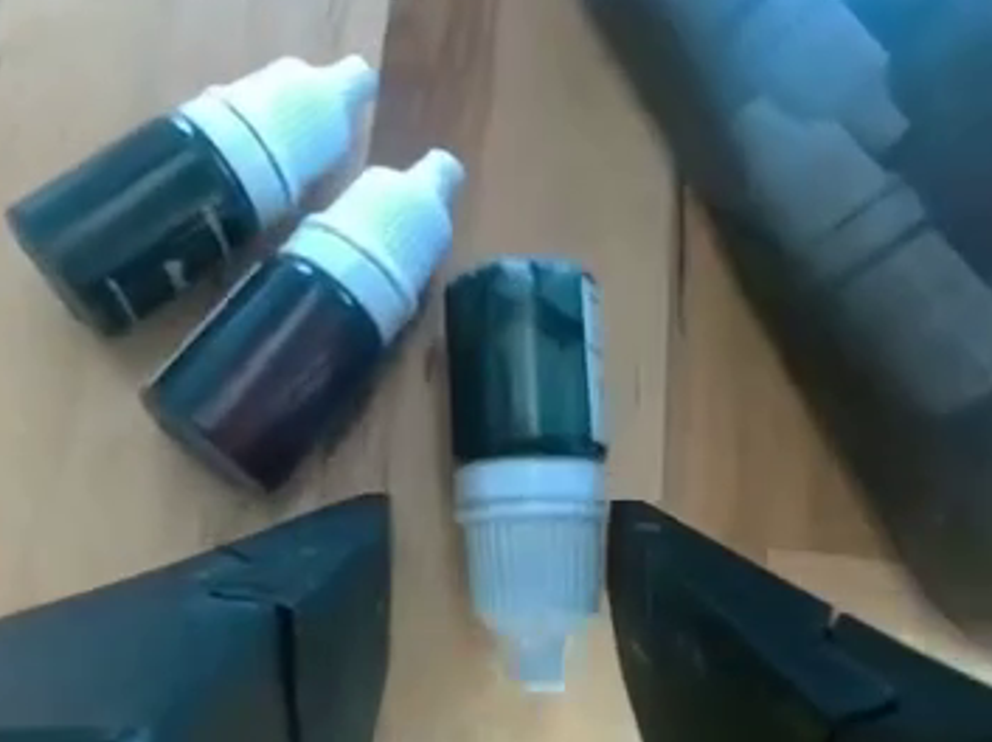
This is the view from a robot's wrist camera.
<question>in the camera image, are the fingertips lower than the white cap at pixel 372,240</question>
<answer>yes</answer>
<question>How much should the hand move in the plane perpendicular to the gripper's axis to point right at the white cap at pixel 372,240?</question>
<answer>1.6 centimeters left / 3.3 centimeters up</answer>
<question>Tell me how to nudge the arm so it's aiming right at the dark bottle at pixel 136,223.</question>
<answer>4.3 centimeters left / 3.5 centimeters up</answer>
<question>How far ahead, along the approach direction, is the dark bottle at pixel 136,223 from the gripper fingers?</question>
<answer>0.8 centimeters</answer>
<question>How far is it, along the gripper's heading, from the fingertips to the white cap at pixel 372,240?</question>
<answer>0.9 centimeters</answer>
